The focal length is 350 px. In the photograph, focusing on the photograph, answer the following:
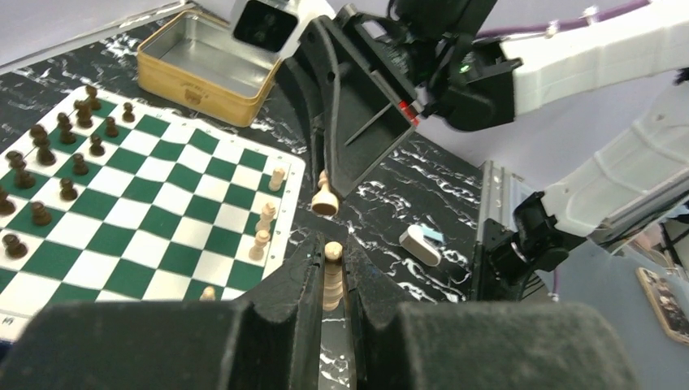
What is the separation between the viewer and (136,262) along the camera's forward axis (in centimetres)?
36.8

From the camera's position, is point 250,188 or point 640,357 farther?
point 640,357

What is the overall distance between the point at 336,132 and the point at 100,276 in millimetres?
296

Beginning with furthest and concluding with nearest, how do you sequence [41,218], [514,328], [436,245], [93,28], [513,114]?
[93,28] > [436,245] > [41,218] > [513,114] > [514,328]

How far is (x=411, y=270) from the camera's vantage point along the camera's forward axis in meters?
0.506

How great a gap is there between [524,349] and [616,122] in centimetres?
80.4

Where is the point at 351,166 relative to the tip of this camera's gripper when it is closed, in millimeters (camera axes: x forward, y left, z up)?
(62, -10, 37)

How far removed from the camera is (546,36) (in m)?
0.300

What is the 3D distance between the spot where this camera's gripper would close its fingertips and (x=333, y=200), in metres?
0.052

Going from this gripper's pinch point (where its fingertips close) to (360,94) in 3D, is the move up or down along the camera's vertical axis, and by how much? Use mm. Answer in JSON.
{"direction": "up", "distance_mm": 88}

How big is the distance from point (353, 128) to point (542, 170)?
0.681m

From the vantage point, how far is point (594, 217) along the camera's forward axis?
41.2cm

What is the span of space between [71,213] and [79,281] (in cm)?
8.3

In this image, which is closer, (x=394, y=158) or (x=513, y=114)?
(x=513, y=114)

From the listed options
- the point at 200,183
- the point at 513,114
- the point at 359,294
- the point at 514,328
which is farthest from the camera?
the point at 200,183

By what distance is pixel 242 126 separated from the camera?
0.558 metres

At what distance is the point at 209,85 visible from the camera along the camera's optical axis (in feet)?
1.673

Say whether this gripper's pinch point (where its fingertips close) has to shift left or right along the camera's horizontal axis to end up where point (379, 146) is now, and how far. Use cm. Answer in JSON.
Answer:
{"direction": "right", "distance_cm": 3.0}

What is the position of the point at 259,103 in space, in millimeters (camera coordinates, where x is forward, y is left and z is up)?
(575, 129, 155)

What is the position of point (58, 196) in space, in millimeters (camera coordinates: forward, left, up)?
(382, 307, 2)

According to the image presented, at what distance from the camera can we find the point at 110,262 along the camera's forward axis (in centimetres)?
36.0

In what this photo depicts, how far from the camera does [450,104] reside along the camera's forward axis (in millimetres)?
308

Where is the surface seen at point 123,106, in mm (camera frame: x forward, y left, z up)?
(494, 305, 131)

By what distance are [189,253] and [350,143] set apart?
269 millimetres

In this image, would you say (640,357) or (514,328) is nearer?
(514,328)

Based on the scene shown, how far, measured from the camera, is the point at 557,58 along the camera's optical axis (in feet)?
0.945

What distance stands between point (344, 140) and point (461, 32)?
0.150m
